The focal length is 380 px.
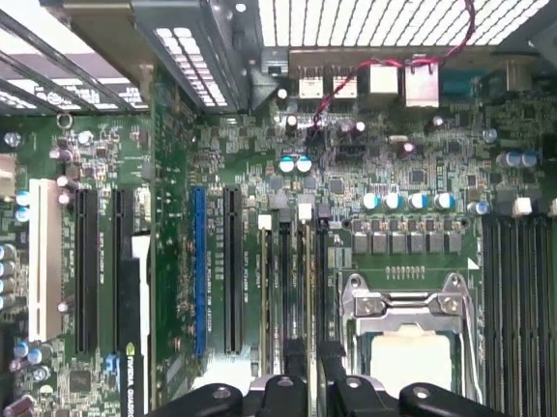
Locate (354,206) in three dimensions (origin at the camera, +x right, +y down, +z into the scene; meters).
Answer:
(0.043, -0.001, 0.214)

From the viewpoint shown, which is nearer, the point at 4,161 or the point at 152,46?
the point at 152,46

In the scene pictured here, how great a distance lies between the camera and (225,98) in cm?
19.4

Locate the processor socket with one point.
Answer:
(404,329)

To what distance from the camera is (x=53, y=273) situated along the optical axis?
0.681ft

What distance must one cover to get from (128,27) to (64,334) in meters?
0.175

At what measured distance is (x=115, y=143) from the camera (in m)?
0.219

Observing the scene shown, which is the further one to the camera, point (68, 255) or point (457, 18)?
point (68, 255)

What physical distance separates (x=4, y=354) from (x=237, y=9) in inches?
8.28

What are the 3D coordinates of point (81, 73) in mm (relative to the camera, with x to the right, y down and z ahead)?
(-83, -57, 162)

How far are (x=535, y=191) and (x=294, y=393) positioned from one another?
18.3 centimetres

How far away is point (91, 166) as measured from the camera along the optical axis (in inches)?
8.60

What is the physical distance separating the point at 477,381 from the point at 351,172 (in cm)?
13.5

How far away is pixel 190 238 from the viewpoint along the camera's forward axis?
0.632 ft

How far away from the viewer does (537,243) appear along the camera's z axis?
0.677 ft

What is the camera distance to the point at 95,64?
0.153 metres

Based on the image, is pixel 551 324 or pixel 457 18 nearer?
pixel 457 18

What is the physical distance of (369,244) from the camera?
21.1 cm
